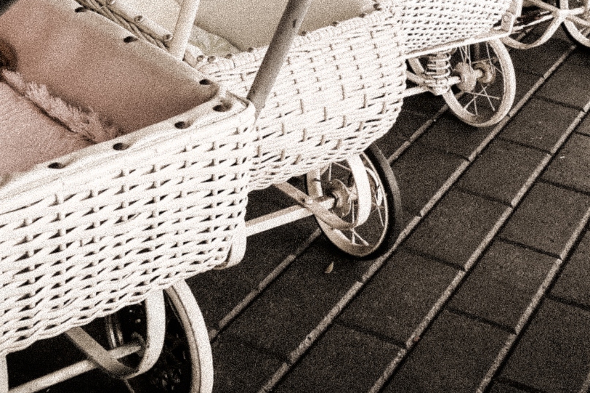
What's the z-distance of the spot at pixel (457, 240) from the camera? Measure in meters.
Somewhere near 1.6 m.
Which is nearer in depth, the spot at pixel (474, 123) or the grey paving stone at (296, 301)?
The grey paving stone at (296, 301) is closer.
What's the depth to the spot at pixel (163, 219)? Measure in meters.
The depth is 1.1 m.
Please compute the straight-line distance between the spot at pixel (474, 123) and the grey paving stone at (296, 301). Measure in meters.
The distance is about 0.5 m.
